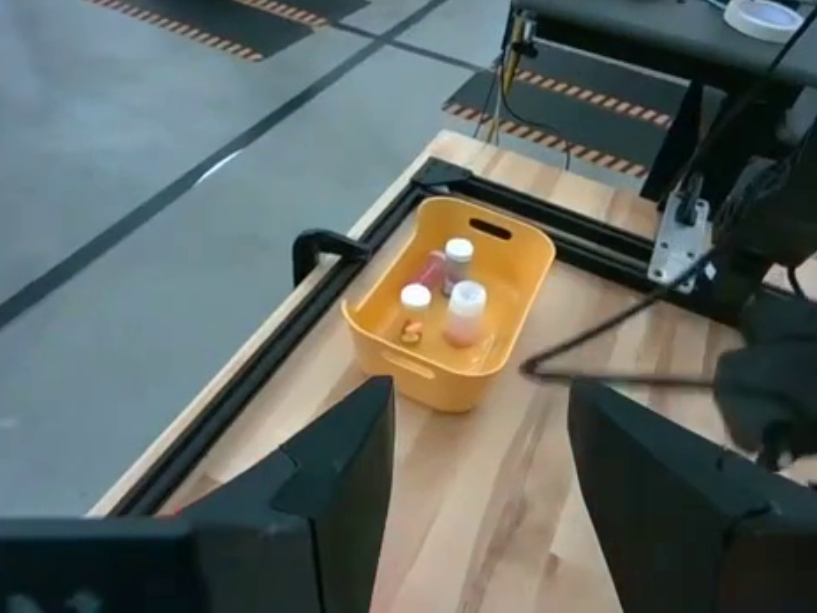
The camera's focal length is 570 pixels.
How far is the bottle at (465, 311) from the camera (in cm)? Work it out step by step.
Actual size: about 6.4 cm
Opposite edges: (458, 346), (472, 281)
Size in pixels = sqrt((472 - 458)^2 + (346 - 281)^2) = 66 px
Depth = focal length * actual size / size in pixels = 570 * 6.4 / 66 = 55.3 cm
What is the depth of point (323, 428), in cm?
8.1
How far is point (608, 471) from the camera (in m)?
0.09
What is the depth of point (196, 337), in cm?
151.3
